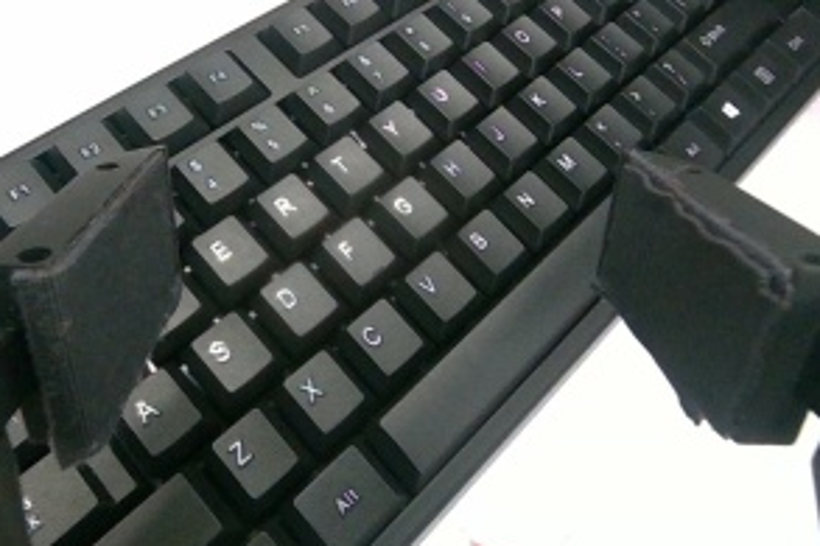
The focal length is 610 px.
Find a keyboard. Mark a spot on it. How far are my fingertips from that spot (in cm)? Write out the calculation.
Where the fingertips would meet: pixel (376, 217), depth ≈ 10.8 cm
Keyboard: pixel (396, 130), depth ≈ 16.1 cm
Ahead = object depth − fingertip depth = 16.1 − 10.8 = 5.3 cm
Right of the fingertips ≈ 0.7 cm
Down from the fingertips ≈ -2.5 cm
Straight-line distance = √(ahead² + right² + down²) = √(5.3² + 0.7² + (-2.5)²) = 5.9 cm
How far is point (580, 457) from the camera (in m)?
0.152
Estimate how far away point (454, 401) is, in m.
0.136
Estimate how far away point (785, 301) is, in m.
0.069
